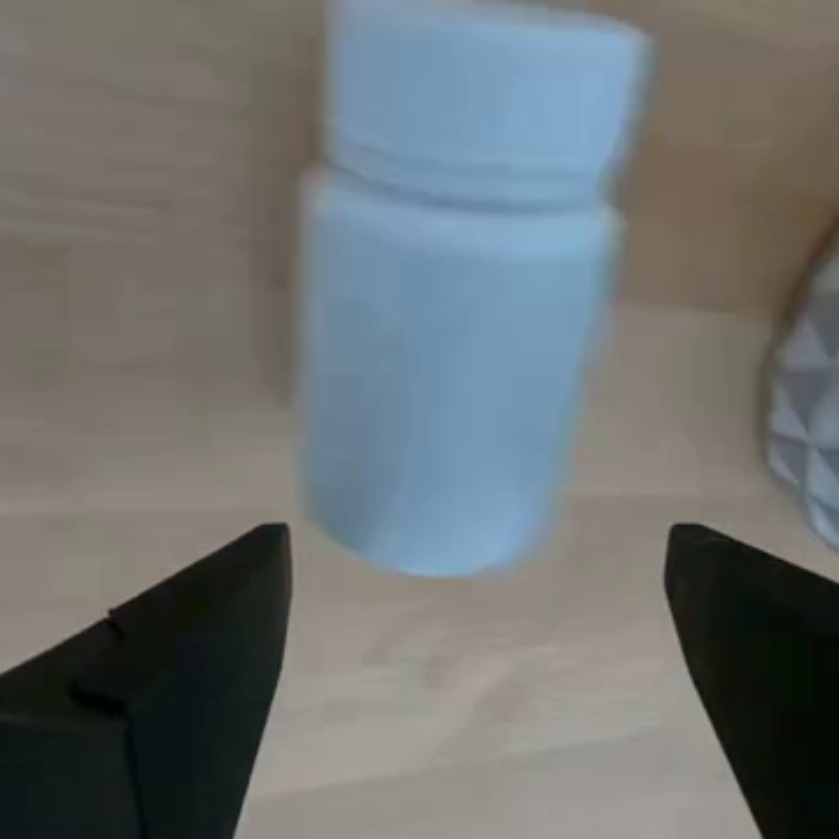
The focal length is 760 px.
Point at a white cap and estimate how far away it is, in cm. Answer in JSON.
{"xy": [483, 92], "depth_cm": 7.6}
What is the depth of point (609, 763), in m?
0.253
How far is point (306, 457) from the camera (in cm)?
10.5
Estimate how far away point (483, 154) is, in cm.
7.9
